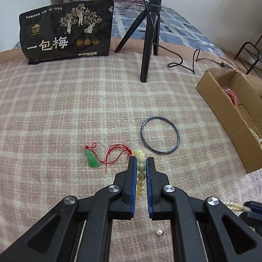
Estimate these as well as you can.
[INFO] viewer distance to the pink-and-cream checked blanket located at (47, 108): 8.9 inches
[INFO] viewer distance to the open brown cardboard box located at (220, 88): 9.5 inches
[INFO] viewer distance to the single loose white pearl located at (159, 232): 6.2 inches
[INFO] viewer distance to the surface at (230, 58): 52.8 inches
[INFO] viewer distance to the surface at (172, 126): 9.9 inches
[INFO] viewer distance to the surface at (60, 202): 2.6 inches
[INFO] the surface at (164, 98) camera depth: 10.9 inches
